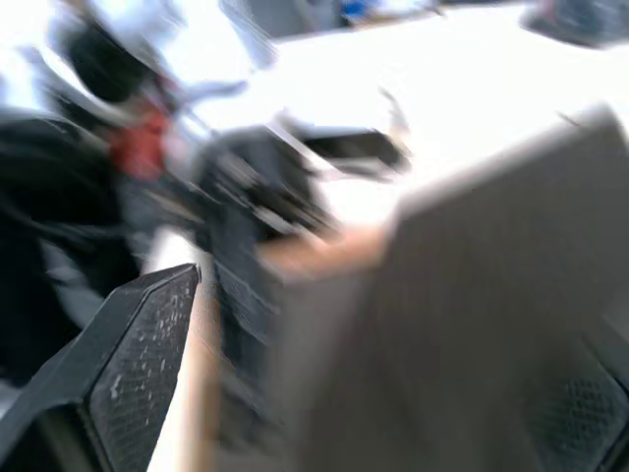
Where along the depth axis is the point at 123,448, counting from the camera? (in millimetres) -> 61 millimetres
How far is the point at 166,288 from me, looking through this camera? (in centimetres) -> 8.1 centimetres
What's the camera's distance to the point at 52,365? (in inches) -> 2.5 inches
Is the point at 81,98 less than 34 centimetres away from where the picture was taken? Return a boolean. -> True
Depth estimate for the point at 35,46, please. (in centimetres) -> 24.7 centimetres
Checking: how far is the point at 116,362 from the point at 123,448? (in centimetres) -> 1.4 centimetres
